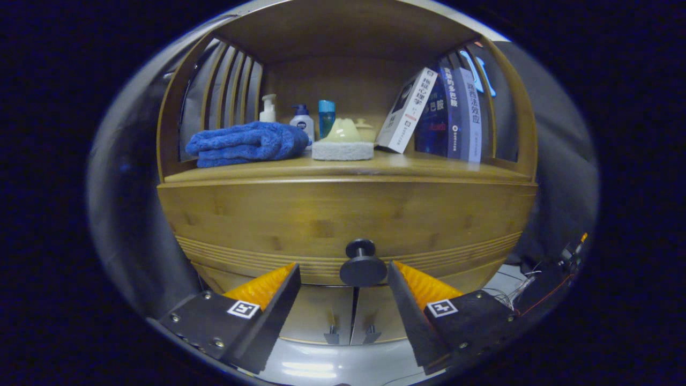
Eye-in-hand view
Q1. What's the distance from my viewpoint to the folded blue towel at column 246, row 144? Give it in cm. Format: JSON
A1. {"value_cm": 18.7}

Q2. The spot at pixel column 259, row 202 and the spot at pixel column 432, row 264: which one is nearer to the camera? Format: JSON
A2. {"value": "spot at pixel column 259, row 202"}

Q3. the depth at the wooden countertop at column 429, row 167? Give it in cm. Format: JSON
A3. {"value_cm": 14.9}

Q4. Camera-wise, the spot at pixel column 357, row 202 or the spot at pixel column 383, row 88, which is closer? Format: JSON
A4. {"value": "spot at pixel column 357, row 202"}

